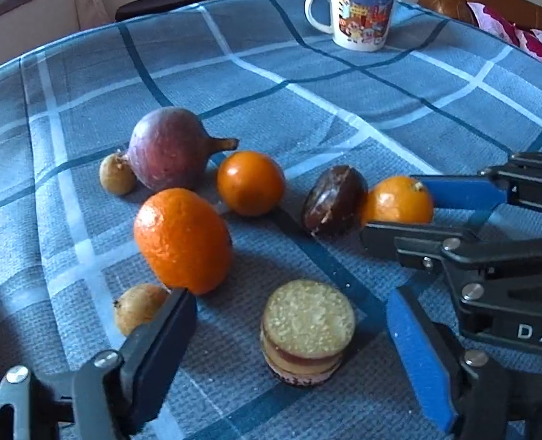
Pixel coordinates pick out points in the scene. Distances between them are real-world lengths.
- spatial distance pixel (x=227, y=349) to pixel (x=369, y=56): 38cm.
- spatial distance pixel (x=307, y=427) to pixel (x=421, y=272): 9cm.
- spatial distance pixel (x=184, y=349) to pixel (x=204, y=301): 5cm.
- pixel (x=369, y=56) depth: 37cm.
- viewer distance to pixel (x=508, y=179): 13cm.
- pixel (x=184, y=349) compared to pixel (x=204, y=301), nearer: Pixel (x=184, y=349).
